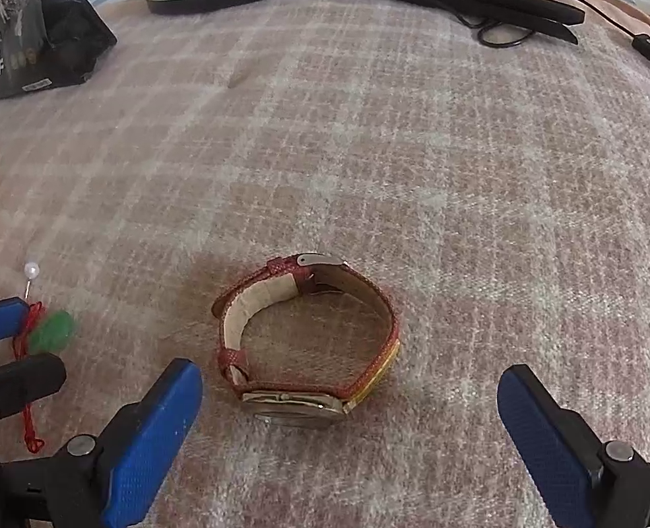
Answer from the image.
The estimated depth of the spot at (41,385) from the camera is 13.0 centimeters.
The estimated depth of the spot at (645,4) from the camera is 94.9 centimeters.
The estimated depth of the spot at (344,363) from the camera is 13.8 centimeters.
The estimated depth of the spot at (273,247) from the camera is 16.7 centimeters.
